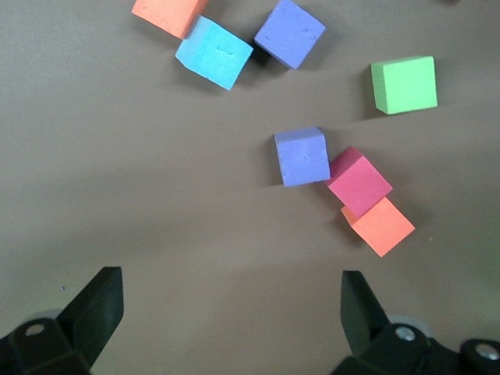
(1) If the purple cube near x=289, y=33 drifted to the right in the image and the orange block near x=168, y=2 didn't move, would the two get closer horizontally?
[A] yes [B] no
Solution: B
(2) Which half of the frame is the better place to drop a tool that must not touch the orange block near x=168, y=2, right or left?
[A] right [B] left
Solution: A
